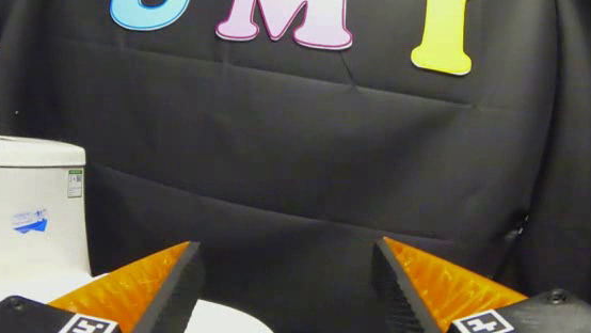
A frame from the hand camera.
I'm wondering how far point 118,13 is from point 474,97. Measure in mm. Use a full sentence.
In the real scene, point 474,97 and point 118,13 are separated by 1055 mm, point to point.
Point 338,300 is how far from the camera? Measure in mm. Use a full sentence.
The scene depth at point 338,300 is 831 mm.
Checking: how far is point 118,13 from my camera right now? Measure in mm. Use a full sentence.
In camera coordinates, point 118,13 has a depth of 881 mm.
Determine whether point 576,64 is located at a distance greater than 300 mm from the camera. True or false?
true
